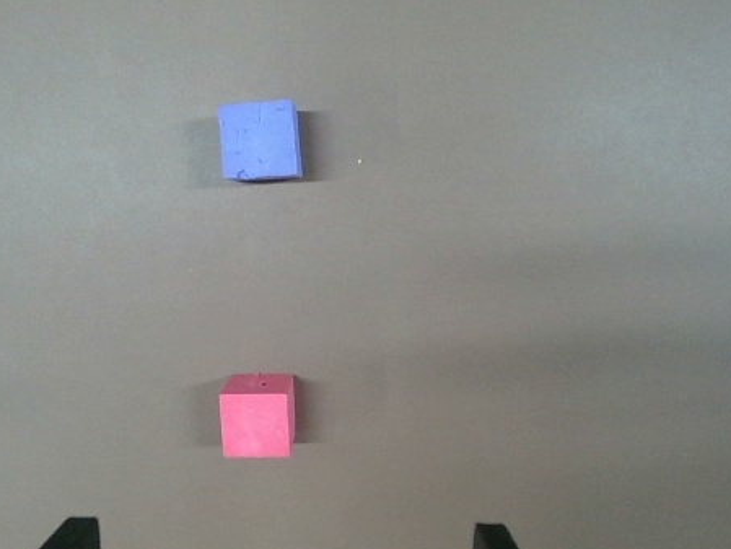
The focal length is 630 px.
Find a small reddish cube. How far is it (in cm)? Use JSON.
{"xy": [254, 401], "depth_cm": 55.0}
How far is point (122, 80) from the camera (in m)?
0.556
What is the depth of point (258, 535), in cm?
63.6
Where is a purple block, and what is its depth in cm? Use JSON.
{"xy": [259, 129], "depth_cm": 50.7}
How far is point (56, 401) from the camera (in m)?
0.615
